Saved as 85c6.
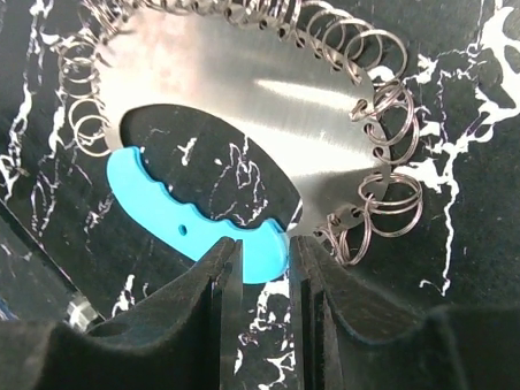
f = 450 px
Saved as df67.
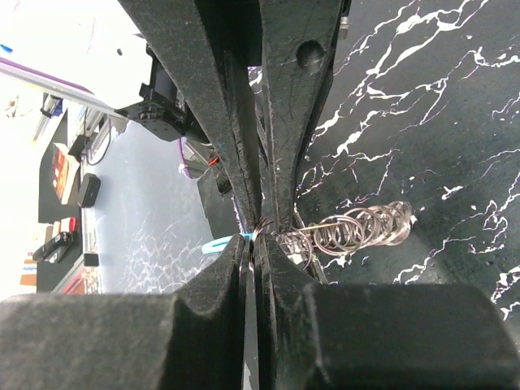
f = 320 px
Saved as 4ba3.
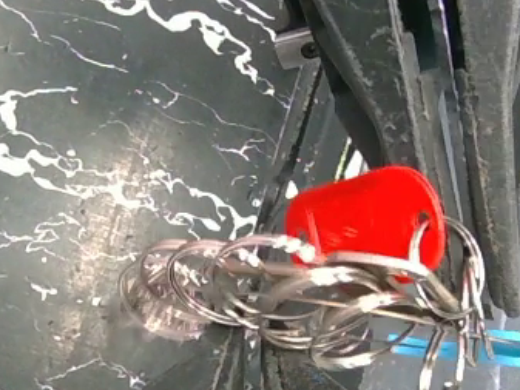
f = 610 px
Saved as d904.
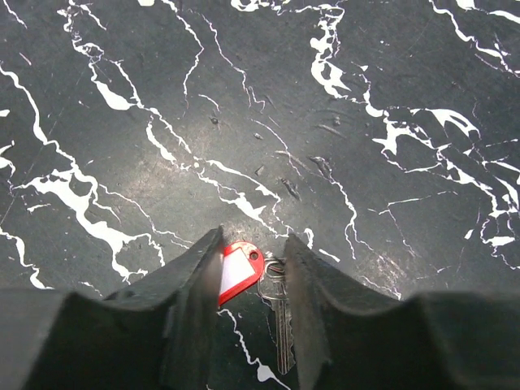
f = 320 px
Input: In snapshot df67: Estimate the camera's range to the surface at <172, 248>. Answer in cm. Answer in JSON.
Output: {"result_cm": 49.9}
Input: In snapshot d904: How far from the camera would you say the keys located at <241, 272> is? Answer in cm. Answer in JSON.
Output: {"result_cm": 15.1}
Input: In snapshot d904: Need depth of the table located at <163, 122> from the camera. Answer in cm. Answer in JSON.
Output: {"result_cm": 17.8}
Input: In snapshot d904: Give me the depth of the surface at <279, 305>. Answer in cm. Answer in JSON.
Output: {"result_cm": 15.5}
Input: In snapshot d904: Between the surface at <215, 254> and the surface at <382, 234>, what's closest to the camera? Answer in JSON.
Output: {"result": "surface at <215, 254>"}
